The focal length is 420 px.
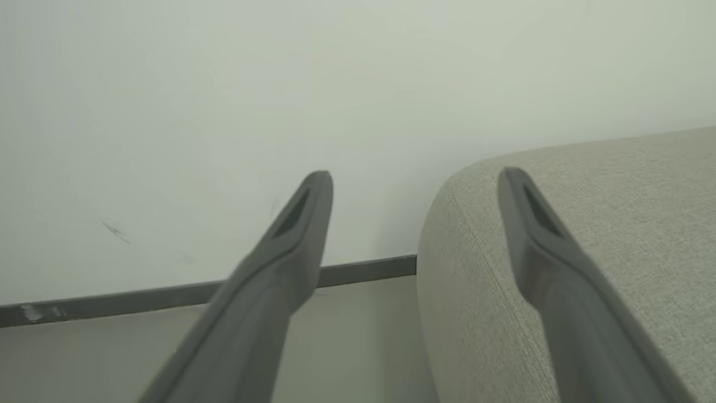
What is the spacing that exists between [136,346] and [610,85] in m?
0.925

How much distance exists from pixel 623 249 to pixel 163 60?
2.038 ft

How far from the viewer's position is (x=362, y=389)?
650 mm

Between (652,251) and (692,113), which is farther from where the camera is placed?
(692,113)

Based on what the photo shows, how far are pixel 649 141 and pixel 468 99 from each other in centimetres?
27.4

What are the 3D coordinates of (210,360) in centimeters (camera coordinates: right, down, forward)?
(-2.2, 2.4, 6.4)

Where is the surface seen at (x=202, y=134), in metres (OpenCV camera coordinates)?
(-0.241, -0.107, 0.676)

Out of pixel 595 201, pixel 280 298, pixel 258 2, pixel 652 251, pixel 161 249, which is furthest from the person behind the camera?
pixel 161 249

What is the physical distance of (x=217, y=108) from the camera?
2.152 ft

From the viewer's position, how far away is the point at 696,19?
1.909 feet

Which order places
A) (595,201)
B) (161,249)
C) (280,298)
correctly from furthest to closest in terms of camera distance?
(161,249) → (595,201) → (280,298)

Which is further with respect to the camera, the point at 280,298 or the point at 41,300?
the point at 41,300

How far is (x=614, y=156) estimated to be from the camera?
0.424m

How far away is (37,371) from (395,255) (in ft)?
2.135

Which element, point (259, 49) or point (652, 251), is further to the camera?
point (259, 49)

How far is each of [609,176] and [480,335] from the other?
0.203 m

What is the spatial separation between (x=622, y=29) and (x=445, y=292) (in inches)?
19.82

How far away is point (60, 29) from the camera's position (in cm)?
59.2

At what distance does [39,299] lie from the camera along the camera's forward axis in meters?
0.816

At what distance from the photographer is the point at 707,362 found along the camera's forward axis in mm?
212

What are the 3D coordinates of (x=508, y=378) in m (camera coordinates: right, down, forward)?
(0.105, 0.123, 0.282)

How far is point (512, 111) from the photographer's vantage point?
2.178 feet

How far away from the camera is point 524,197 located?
0.091m
